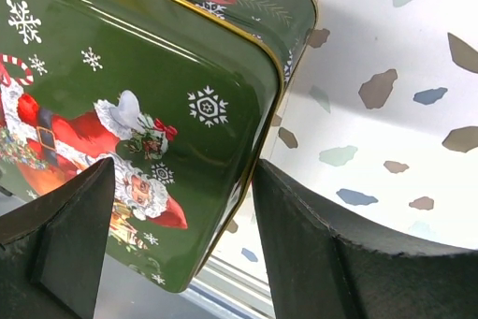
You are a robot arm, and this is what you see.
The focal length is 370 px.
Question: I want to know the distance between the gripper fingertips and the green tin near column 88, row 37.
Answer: about 62 millimeters

